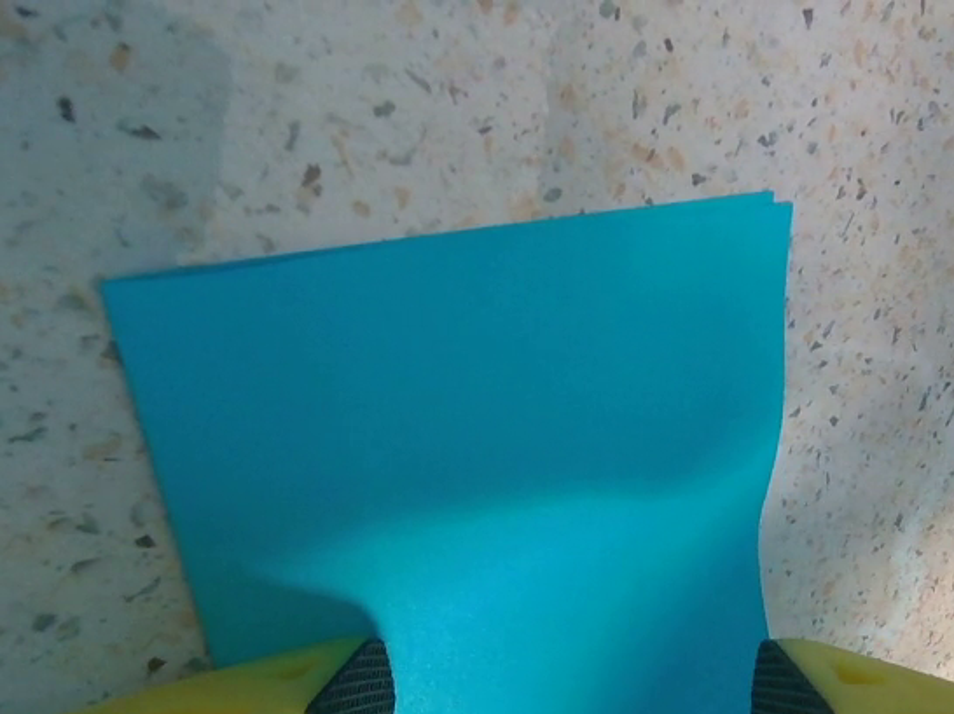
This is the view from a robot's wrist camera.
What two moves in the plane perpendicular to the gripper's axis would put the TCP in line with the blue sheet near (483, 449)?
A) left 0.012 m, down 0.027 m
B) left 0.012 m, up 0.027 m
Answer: B)
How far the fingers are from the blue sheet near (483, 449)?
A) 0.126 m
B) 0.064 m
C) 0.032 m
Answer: C)
